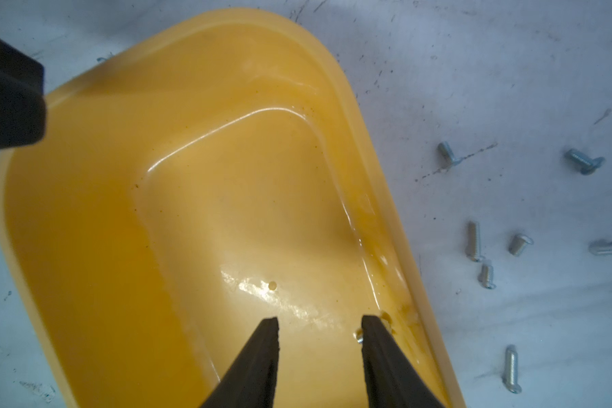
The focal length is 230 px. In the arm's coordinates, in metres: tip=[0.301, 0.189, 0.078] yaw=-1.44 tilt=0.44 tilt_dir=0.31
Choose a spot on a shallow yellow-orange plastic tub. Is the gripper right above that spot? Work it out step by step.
Shallow yellow-orange plastic tub: pixel (196, 210)
Where the gripper would land: (326, 276)
Offset right in the picture ~ -0.092 m
Offset up in the picture ~ 0.042 m
Picture right, in the arm's axes = (cos(yaw), sin(yaw)) = (cos(-1.44), sin(-1.44)) = (0.130, -0.991)
Picture up, in the arm's axes = (-sin(yaw), cos(yaw)) = (0.991, 0.130)
Move = offset right * picture right + offset up * picture up = -0.092 * (0.130, -0.991) + 0.042 * (0.991, 0.130) = (0.030, 0.097) m
New position = tip + move = (0.301, 0.189) + (0.030, 0.097) = (0.331, 0.286) m
Distance to move = sqrt(0.030**2 + 0.097**2) = 0.102 m
Lined up (within 0.02 m)? 0.102 >= 0.02, so no
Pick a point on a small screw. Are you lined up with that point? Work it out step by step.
Small screw: pixel (588, 165)
Where the gripper would land: (326, 276)
Offset right in the picture ~ 0.157 m
Offset up in the picture ~ 0.069 m
Picture right, in the arm's axes = (cos(yaw), sin(yaw)) = (cos(-1.44), sin(-1.44)) = (0.130, -0.991)
Picture up, in the arm's axes = (-sin(yaw), cos(yaw)) = (0.991, 0.130)
Move = offset right * picture right + offset up * picture up = 0.157 * (0.130, -0.991) + 0.069 * (0.991, 0.130) = (0.089, -0.147) m
New position = tip + move = (0.301, 0.189) + (0.089, -0.147) = (0.390, 0.042) m
Distance to move = sqrt(0.089**2 + (-0.147)**2) = 0.172 m
Lined up (within 0.02 m)? 0.172 >= 0.02, so no
